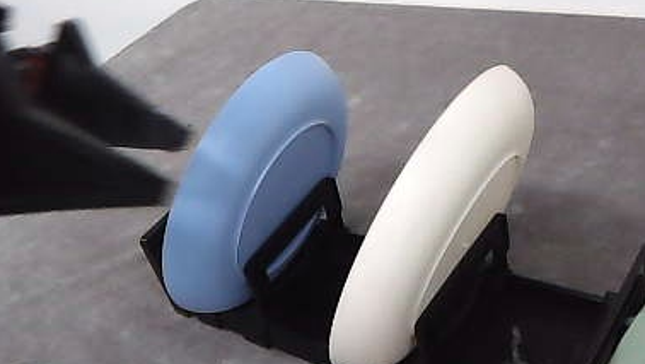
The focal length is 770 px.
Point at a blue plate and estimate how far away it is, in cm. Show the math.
Location: (277, 139)
Endpoints: (170, 295), (329, 69)
Apparent size = sqrt((329 - 170)**2 + (295 - 69)**2) = 276 px
True size ~ 18.3 cm
Depth = focal length * true size / apparent size = 770 * 18.3 / 276 = 51.1 cm
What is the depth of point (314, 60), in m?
0.511
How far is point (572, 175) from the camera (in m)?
0.606
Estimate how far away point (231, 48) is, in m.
0.978
